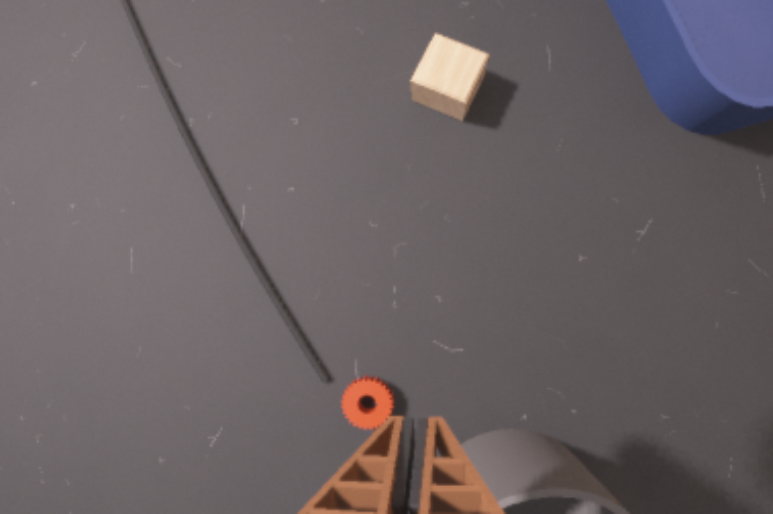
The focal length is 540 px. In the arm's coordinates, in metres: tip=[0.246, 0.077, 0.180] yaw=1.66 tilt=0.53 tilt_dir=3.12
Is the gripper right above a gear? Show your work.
Gear: at (362, 413)
Going straight down, the gripper lands at: (422, 361)
Gap right in the picture ≈ -0.028 m
Gap up in the picture ≈ -0.023 m
Picture right, in the arm's axes = (cos(yaw), sin(yaw)) = (cos(1.66), sin(1.66)) = (-0.089, 0.996)
Picture up, in the arm's axes = (-sin(yaw), cos(yaw)) = (-0.996, -0.089)
Move = gap right · picture right + gap up · picture up = -0.028 · (-0.089, 0.996) + (-0.023) · (-0.996, -0.089) = (0.025, -0.026) m
New position = tip + move = (0.246, 0.077) + (0.025, -0.026) = (0.271, 0.051) m
Length of the move = √(0.025² + (-0.026)²) = 0.036 m
Lined up (within 0.02 m)? 0.036 ≥ 0.02, so no
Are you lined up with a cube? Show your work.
Cube: at (449, 76)
Going straight down, the gripper lands at: (422, 361)
Gap right in the picture ≈ 0.009 m
Gap up in the picture ≈ 0.131 m
Picture right, in the arm's axes = (cos(yaw), sin(yaw)) = (cos(1.66), sin(1.66)) = (-0.089, 0.996)
Picture up, in the arm's axes = (-sin(yaw), cos(yaw)) = (-0.996, -0.089)
Move = gap right · picture right + gap up · picture up = 0.009 · (-0.089, 0.996) + 0.131 · (-0.996, -0.089) = (-0.131, -0.003) m
New position = tip + move = (0.246, 0.077) + (-0.131, -0.003) = (0.115, 0.074) m
Length of the move = √((-0.131)² + (-0.003)²) = 0.131 m
Lined up (within 0.02 m)? 0.131 ≥ 0.02, so no
